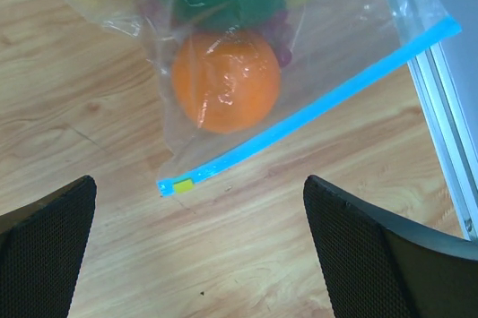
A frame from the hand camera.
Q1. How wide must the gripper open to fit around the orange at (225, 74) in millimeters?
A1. 72 millimeters.

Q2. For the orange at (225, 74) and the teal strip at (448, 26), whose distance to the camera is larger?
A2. The teal strip.

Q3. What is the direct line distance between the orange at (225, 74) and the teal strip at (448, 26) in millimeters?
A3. 199 millimeters.

